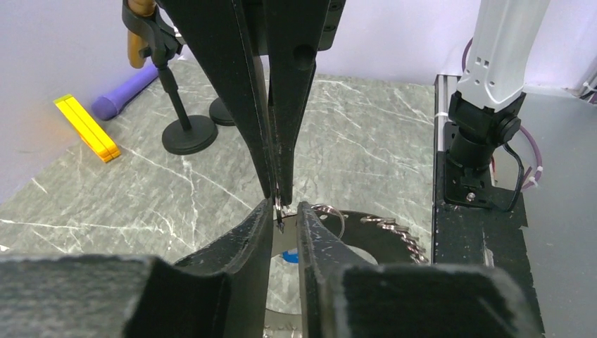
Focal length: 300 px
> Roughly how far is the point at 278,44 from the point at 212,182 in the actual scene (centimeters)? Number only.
46
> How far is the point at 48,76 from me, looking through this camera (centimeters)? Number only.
56
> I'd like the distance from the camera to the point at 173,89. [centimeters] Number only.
53
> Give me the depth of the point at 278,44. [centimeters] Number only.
10
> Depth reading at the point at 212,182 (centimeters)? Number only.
53
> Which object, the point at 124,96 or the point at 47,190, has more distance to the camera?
point at 124,96
